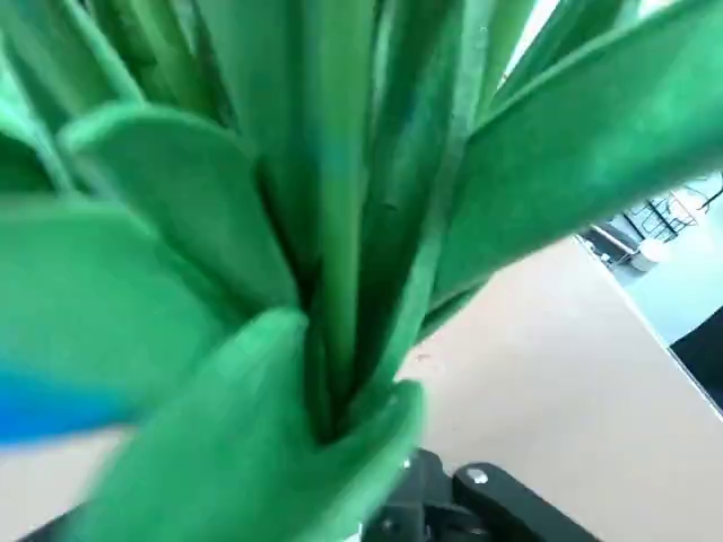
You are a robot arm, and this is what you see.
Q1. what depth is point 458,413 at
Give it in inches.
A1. Roughly 24.7 inches.

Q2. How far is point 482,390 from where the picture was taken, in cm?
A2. Roughly 64.2 centimetres.

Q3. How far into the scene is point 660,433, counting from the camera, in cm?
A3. Roughly 61.4 centimetres.

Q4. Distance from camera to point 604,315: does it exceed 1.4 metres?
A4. No.

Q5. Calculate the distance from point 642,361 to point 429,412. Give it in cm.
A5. Roughly 33.6 centimetres.

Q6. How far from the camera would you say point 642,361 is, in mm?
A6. Roughly 659 millimetres.

